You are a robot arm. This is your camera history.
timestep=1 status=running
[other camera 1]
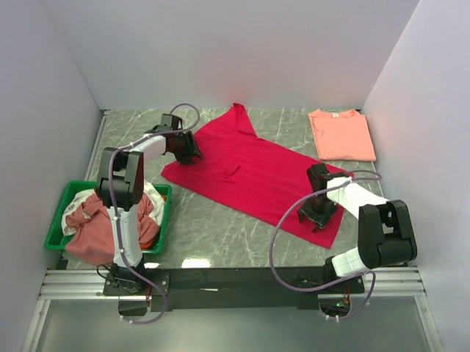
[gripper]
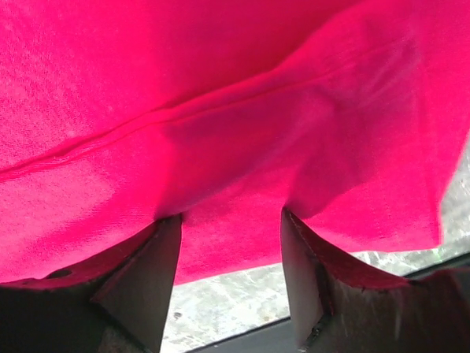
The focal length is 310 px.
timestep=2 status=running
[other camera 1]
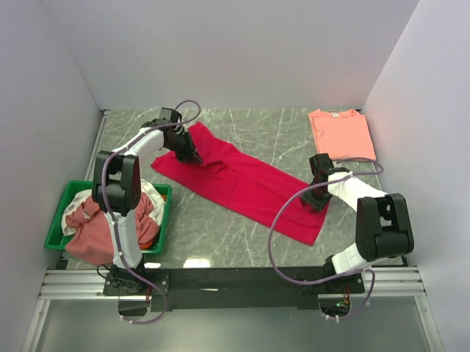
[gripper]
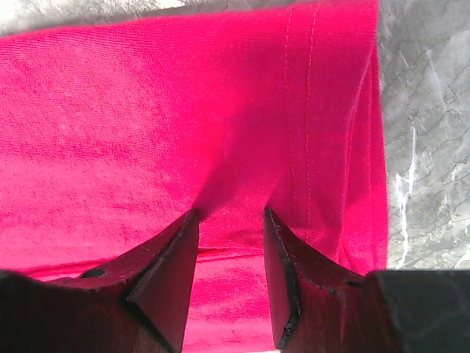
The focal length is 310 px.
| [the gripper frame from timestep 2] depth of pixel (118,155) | 13.8cm |
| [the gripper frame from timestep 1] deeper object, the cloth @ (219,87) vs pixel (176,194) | pixel (176,194) |
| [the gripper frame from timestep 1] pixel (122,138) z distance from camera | 11.7cm |
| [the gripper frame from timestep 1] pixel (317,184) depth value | 13.4cm |
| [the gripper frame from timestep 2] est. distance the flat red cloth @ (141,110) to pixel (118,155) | 2.6cm |
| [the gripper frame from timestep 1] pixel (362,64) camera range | 9.7cm |
